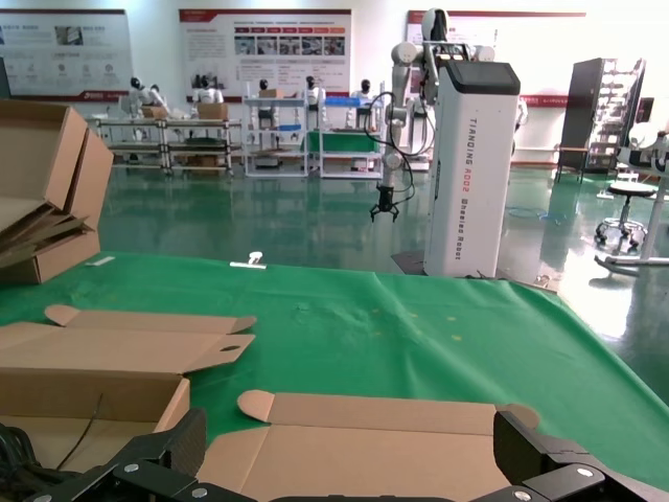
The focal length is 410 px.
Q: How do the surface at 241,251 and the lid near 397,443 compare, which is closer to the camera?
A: lid near 397,443
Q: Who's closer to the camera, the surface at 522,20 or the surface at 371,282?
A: surface at 371,282
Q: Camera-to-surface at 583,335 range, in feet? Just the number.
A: 1.9
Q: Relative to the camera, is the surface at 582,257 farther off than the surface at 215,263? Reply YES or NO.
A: YES.
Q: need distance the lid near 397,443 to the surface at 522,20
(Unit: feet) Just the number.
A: 19.1
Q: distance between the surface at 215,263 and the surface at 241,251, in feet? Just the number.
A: 6.5
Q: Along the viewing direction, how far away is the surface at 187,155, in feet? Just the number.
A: 17.7
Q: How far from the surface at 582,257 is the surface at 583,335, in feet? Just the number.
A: 8.2
